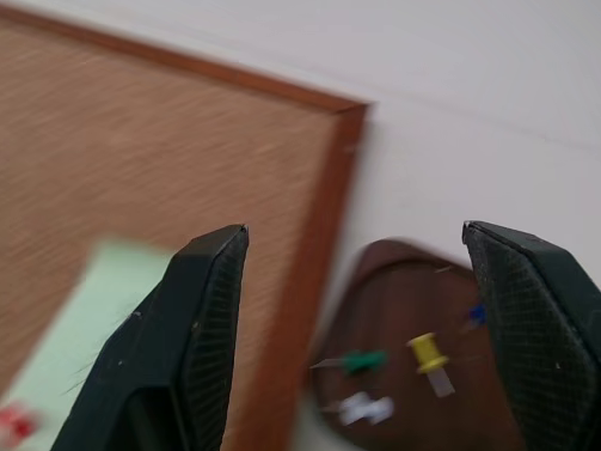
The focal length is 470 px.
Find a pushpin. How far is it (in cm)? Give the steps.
Position in the image: (430, 360)
Edge pixels: (421, 335), (444, 395)
Span in the image = √((444 − 421)² + (395 − 335)²) = 64 px
True span ≈ 2.3 cm
Depth = focal length × true span ÷ span in the image = 470 × 2.3 ÷ 64 = 16.9 cm
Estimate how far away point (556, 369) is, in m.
0.067
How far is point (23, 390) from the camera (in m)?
0.145
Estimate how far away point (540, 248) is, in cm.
8.0
